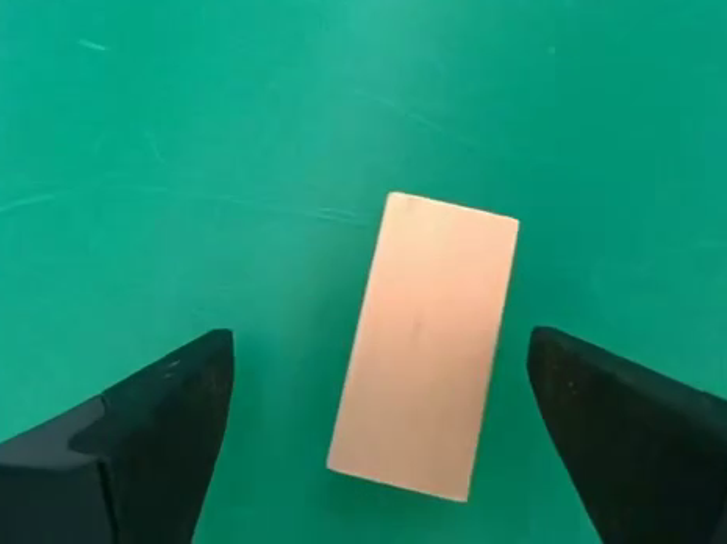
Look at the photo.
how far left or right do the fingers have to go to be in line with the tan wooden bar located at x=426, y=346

right 0.8cm

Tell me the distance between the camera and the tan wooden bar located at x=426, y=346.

around 10.2cm

